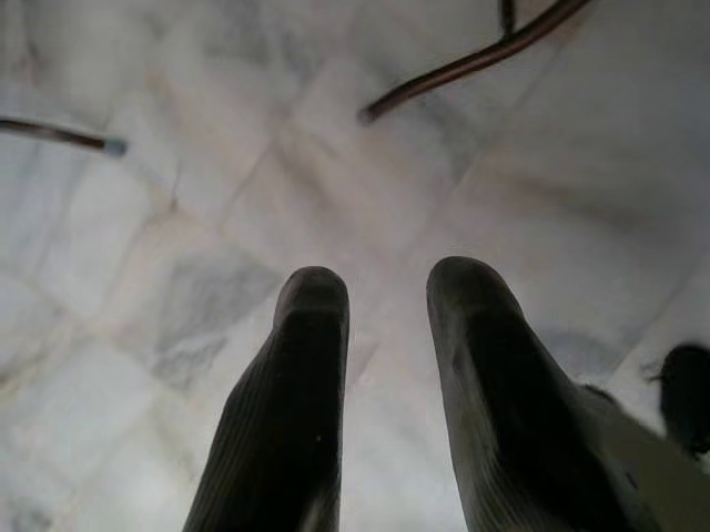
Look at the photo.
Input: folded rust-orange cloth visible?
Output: nope
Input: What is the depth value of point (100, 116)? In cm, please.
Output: 81.1 cm
